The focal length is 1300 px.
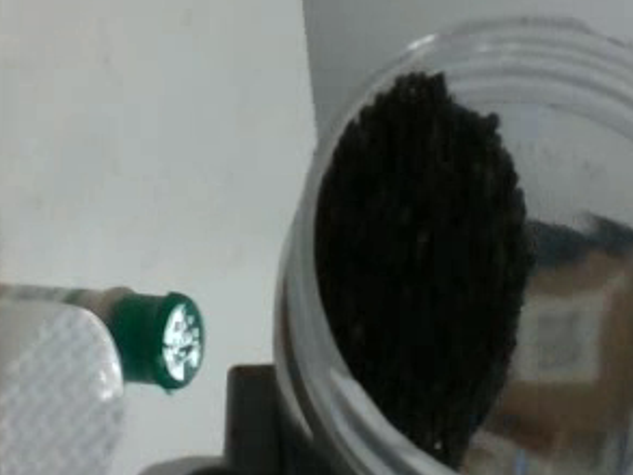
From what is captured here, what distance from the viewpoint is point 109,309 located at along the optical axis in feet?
1.586

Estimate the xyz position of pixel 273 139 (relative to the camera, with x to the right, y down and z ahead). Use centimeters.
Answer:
(-2.6, -5.8, 77.5)

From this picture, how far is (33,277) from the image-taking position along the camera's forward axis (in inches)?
22.27

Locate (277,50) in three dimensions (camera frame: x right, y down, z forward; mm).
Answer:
(-23, -111, 774)

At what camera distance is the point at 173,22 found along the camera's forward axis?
2.186 feet

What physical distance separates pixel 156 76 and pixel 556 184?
482 millimetres

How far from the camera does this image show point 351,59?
1015 mm

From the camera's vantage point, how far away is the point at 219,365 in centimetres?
72.1

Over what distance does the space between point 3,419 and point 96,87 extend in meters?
0.272

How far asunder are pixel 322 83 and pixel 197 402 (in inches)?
15.26

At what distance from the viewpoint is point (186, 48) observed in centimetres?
67.8

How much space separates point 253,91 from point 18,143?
221mm

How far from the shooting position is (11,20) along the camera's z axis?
54.8 cm

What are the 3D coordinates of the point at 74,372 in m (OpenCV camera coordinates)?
(-0.073, 0.041, 0.391)

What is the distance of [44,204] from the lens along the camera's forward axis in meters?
0.571

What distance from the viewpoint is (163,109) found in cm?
65.8
